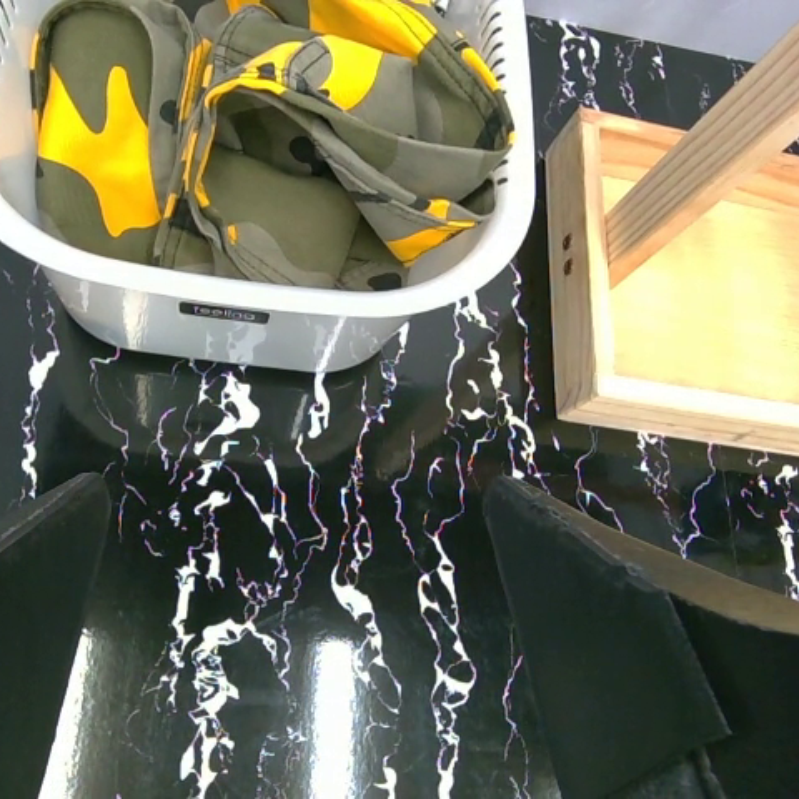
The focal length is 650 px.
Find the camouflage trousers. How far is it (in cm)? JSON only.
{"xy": [292, 142], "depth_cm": 33.3}
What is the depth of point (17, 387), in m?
0.40
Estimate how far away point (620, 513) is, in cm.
44.2
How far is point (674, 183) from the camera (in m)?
0.38
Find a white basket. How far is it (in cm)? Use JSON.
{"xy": [147, 308], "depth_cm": 32.9}
